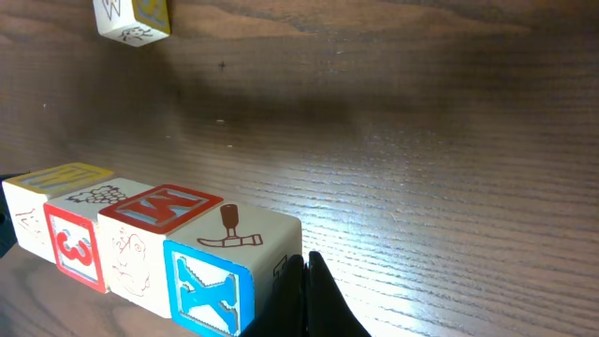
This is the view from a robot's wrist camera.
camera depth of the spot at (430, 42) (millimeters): 151
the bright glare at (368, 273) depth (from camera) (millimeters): 173
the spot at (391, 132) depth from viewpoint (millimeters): 161
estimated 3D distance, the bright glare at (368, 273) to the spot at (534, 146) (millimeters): 105
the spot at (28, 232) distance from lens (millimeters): 120
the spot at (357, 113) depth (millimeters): 166
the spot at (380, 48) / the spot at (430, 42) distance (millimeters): 25
